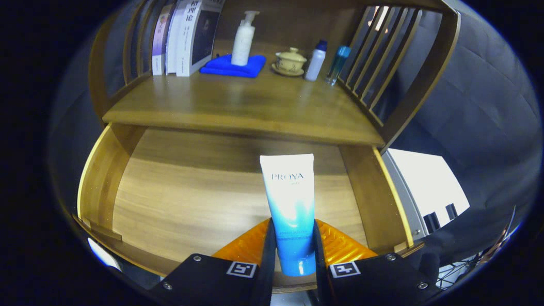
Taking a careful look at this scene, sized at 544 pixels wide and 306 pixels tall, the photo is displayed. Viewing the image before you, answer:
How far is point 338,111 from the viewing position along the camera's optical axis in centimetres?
30.8

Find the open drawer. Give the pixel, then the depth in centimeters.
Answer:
[191,190], 26.6 centimeters

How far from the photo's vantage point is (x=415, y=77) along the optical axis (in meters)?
0.17

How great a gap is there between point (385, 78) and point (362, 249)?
342 mm

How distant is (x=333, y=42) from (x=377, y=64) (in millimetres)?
208

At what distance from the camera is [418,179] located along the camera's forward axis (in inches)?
16.13

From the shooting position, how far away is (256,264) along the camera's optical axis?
0.219 ft

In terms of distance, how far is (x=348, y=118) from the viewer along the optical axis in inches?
11.50

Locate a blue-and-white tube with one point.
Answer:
(291, 211)

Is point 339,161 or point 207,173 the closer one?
point 207,173

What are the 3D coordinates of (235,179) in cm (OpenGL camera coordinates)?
(-6.7, -5.5, -30.2)

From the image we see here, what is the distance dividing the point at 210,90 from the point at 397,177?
1.809 feet

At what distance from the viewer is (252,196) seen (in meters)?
0.29

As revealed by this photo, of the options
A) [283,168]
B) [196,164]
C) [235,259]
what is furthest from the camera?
[196,164]

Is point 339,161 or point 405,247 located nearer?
point 405,247

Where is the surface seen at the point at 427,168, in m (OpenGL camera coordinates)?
(0.626, -0.080, -0.468)

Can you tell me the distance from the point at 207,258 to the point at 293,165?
85 millimetres

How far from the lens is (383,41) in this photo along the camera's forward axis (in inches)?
9.73

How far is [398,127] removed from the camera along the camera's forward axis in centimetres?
22.8
